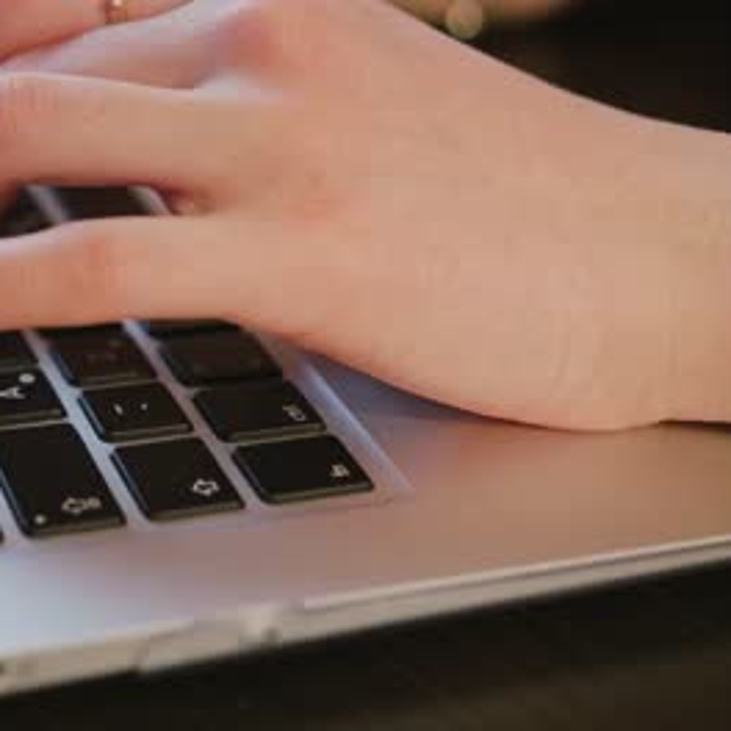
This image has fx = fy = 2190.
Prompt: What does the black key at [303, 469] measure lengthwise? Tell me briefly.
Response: Best guess, 1.7 cm.

